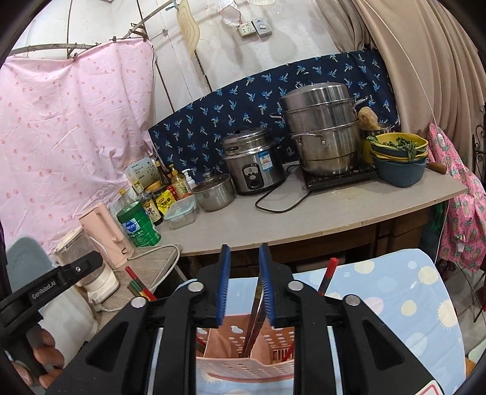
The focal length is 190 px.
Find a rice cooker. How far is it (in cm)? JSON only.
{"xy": [250, 155], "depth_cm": 72.6}
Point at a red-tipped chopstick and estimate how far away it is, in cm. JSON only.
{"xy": [130, 272], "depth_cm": 21.0}
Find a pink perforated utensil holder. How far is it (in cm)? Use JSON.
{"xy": [220, 361], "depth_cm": 15.6}
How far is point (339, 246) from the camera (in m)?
0.585
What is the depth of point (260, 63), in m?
0.839
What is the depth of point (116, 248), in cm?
57.0
